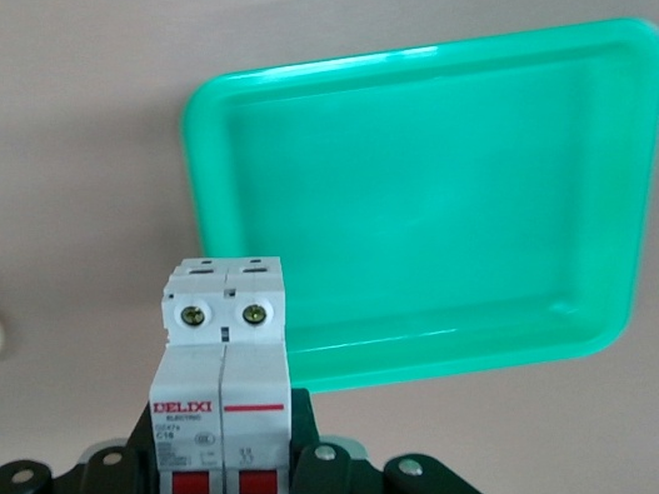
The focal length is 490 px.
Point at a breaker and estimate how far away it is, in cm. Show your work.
Position in the image: (221, 417)
Endpoints: (151, 391), (289, 386)
Size in the image = √((289 − 151)² + (391 − 386)²) = 138 px
Real size ≈ 3.7 cm
Distance from the camera = focal length × real size ÷ size in the image = 490 × 3.7 ÷ 138 = 13.1 cm
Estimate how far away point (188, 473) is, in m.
0.129
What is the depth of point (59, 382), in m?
0.433
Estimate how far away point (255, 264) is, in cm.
17.5
